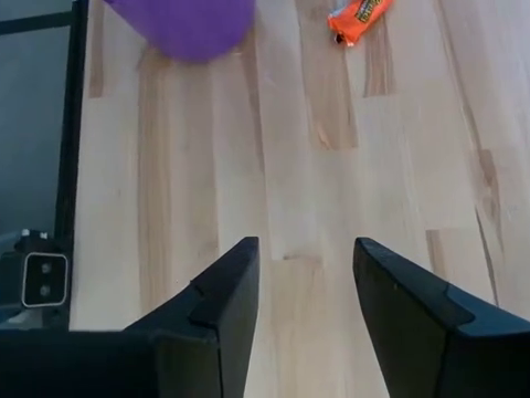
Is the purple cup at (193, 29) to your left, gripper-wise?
yes
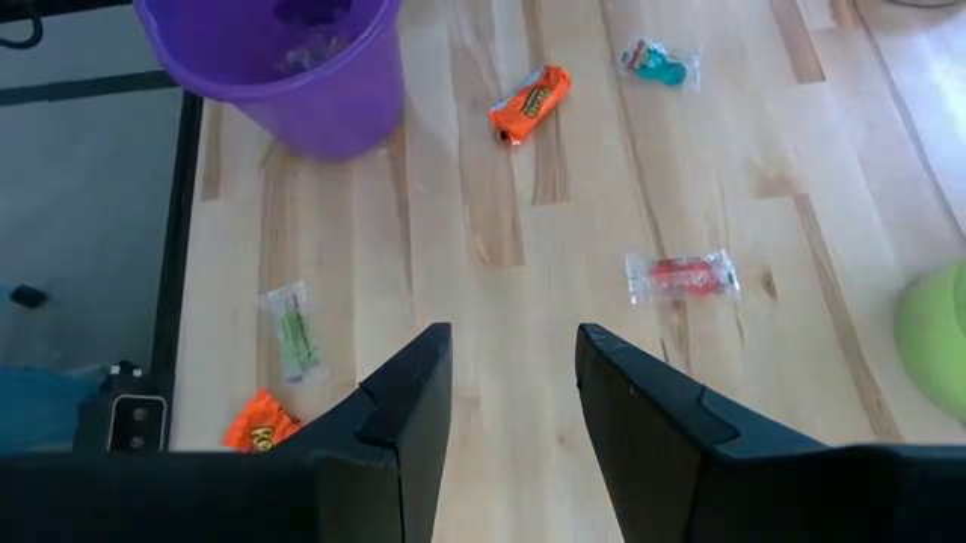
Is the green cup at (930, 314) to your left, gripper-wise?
no
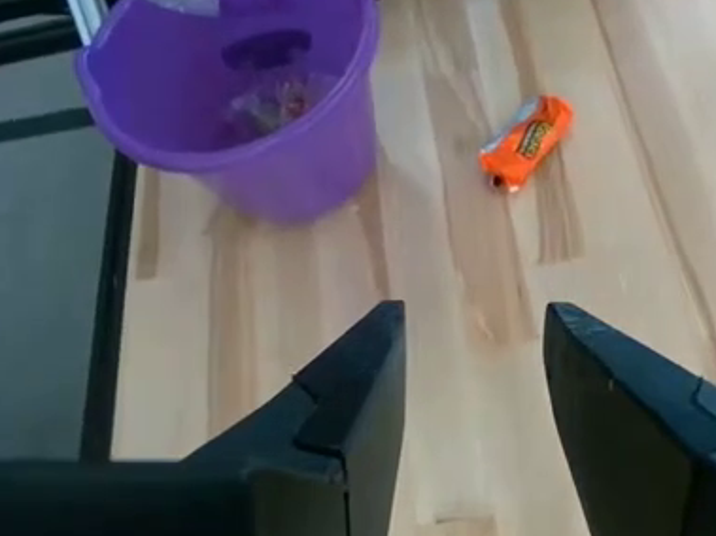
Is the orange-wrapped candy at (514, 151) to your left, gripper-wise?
no
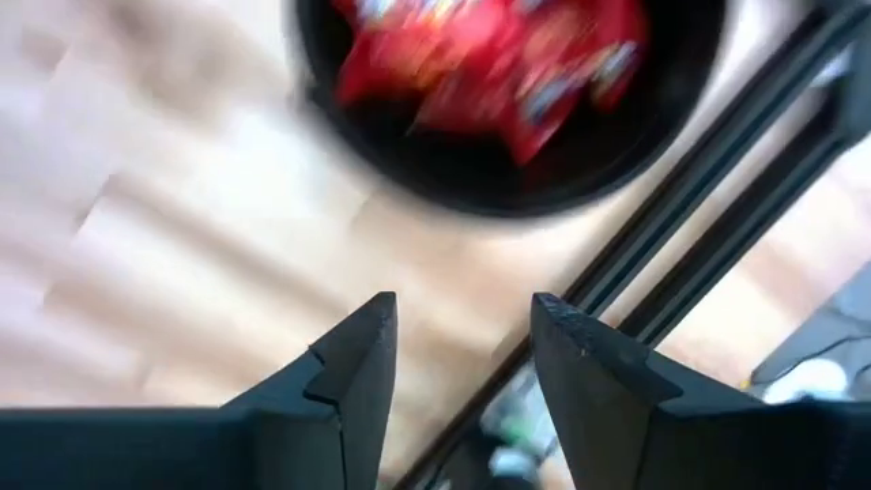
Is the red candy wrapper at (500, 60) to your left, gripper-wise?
no
